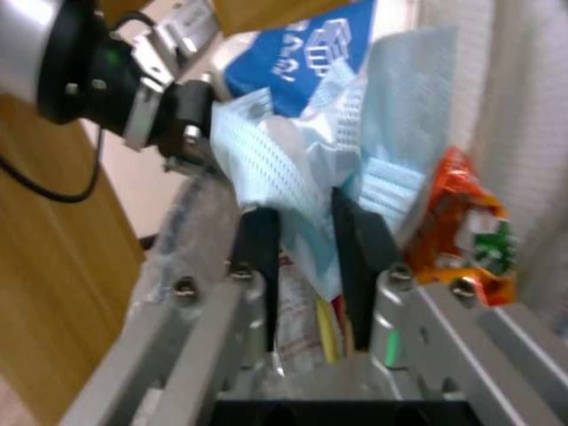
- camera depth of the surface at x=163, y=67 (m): 0.192
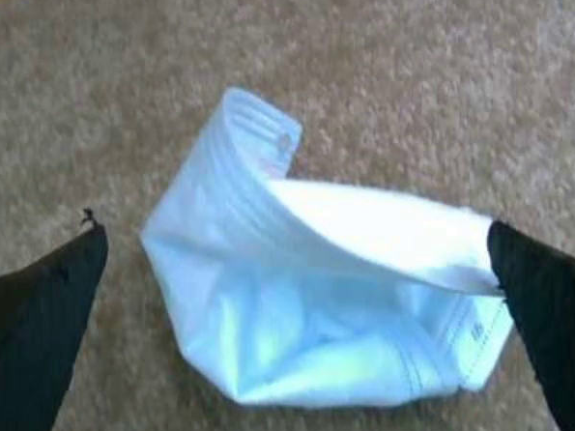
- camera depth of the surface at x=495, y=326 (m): 0.133
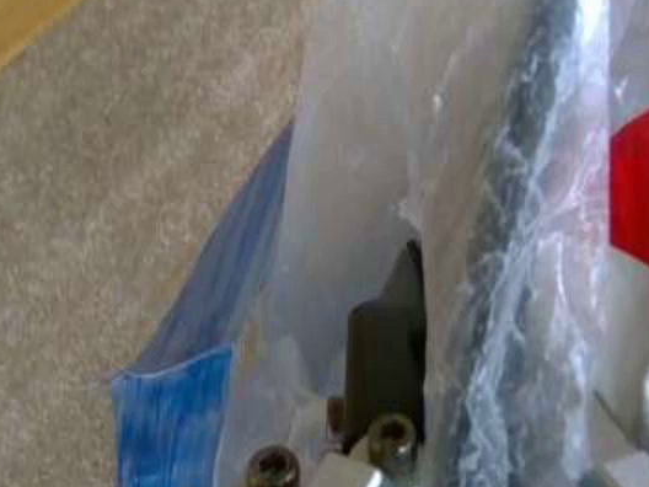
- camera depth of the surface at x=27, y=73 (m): 0.454
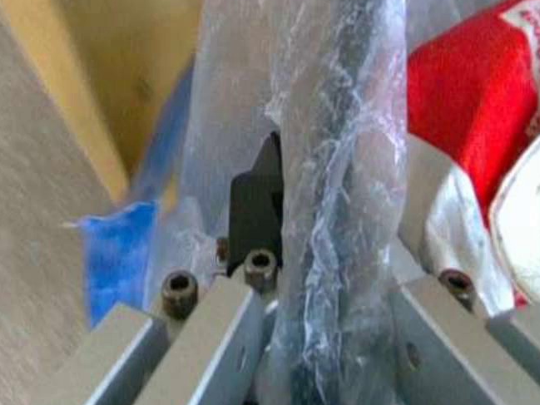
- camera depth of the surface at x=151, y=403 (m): 0.068
